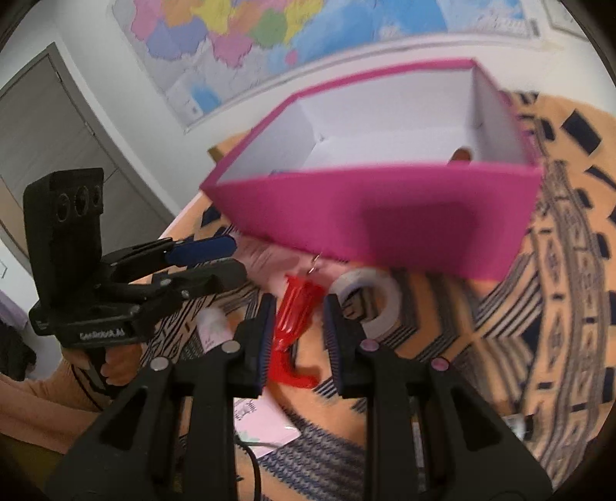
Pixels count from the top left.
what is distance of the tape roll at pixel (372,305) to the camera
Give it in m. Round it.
about 0.18 m
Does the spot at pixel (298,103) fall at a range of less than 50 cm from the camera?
yes
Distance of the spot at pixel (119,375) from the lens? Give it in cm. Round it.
about 13 cm
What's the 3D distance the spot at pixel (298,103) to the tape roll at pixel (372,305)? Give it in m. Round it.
about 0.33 m
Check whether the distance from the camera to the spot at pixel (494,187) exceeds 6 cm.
yes
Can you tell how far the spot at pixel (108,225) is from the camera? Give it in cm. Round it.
about 103 cm
